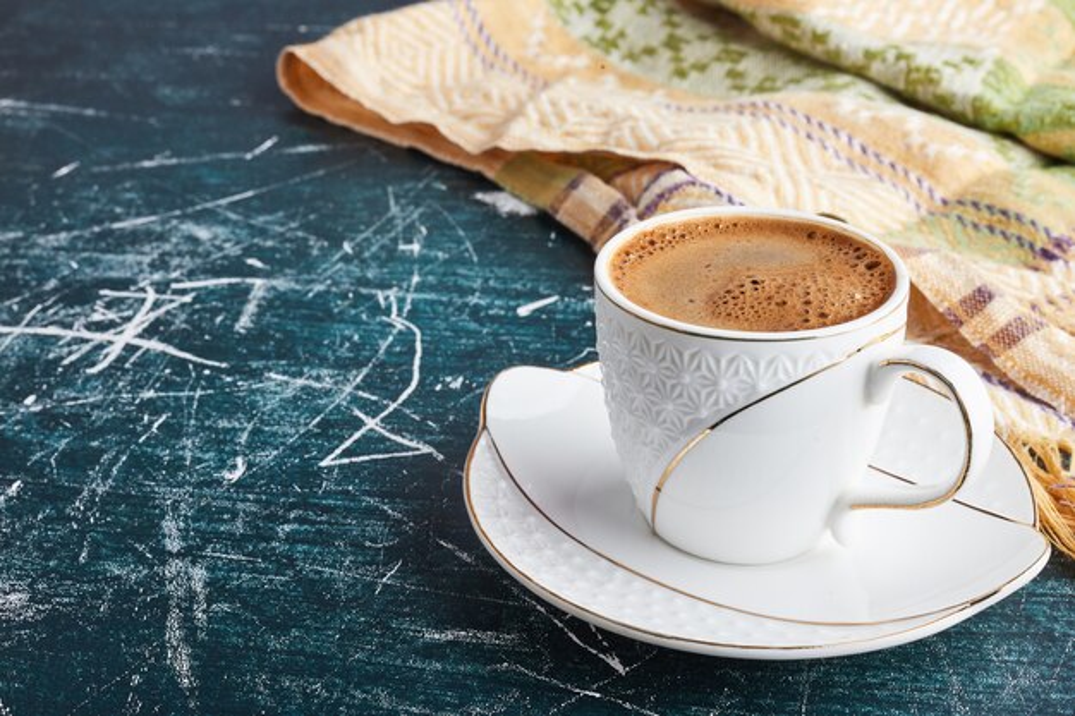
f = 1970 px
Question: the white coffee cup, width
Answer: ~3.1 inches

Question: Roughly how far is the white saucer near 739,608 from the white coffee cup near 763,414 in the actual scene?
Answer: ~1.7 inches

Question: How long is the white saucer please?
Answer: ~5.1 inches

Question: Please tell me the depth of the white coffee cup as seen from the camera.
Answer: ~17.2 inches

Question: Estimate depth: the white saucer.
Answer: ~17.1 inches

